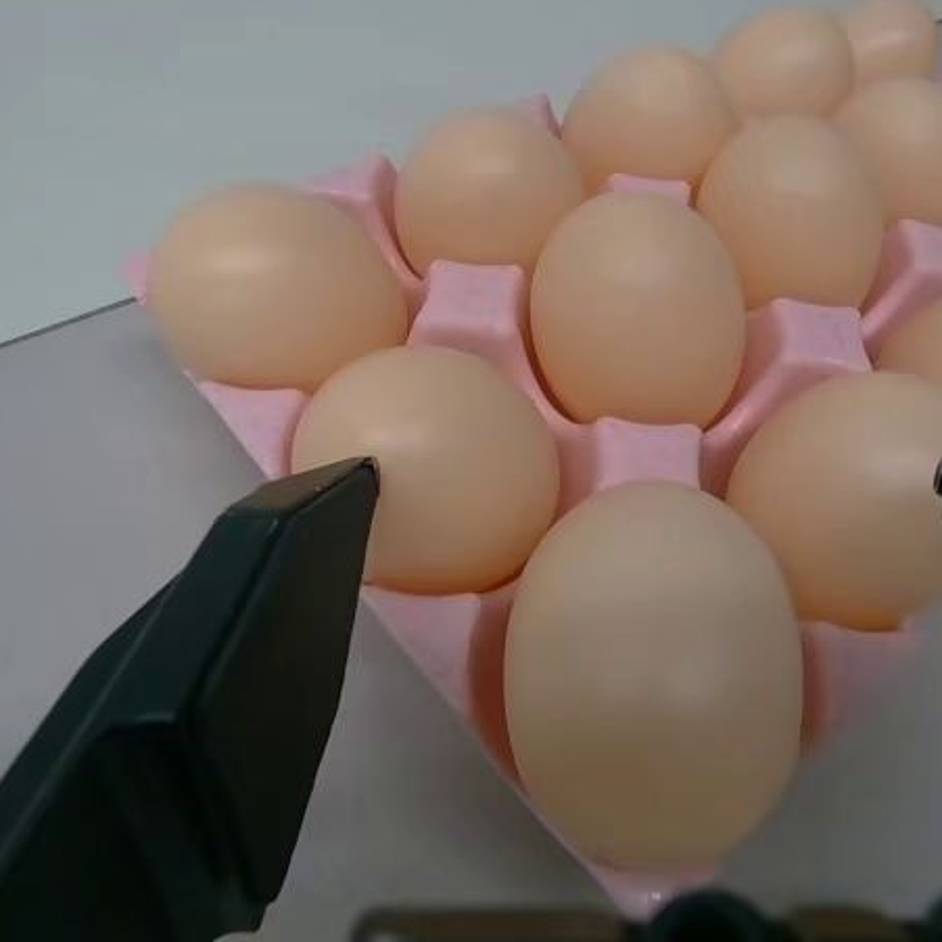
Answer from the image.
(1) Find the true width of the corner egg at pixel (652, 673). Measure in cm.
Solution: About 3cm.
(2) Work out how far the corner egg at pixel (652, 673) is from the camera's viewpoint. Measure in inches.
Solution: About 3in.
